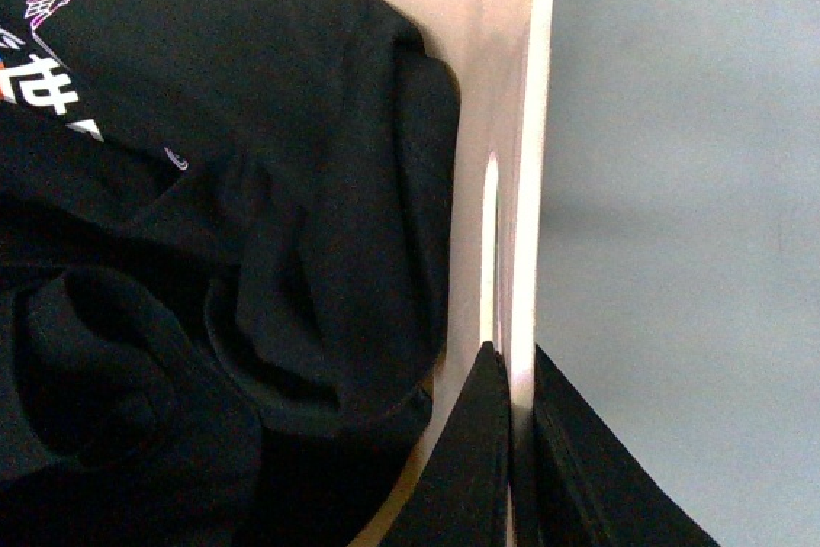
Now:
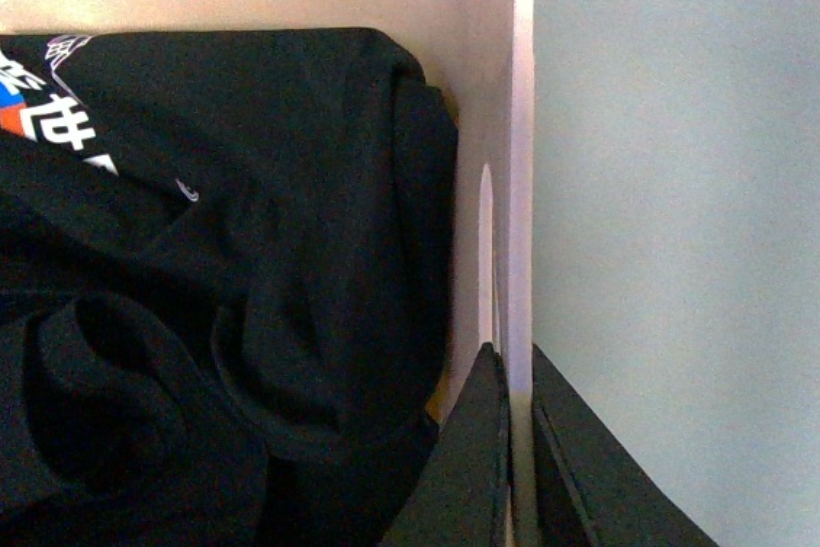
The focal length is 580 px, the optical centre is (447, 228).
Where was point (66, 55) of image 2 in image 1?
moved
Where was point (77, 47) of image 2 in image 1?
moved
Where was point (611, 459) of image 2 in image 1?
on the gripper
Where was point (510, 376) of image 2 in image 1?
on the gripper
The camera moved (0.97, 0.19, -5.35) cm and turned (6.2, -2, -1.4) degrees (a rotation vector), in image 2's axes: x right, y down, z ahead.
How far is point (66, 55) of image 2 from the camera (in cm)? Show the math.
Same point in image 1: it moved, so can't triangulate
Estimated depth ≈ 24.6 cm
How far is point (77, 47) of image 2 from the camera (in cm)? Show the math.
Same point in image 1: it moved, so can't triangulate
Estimated depth ≈ 24.5 cm
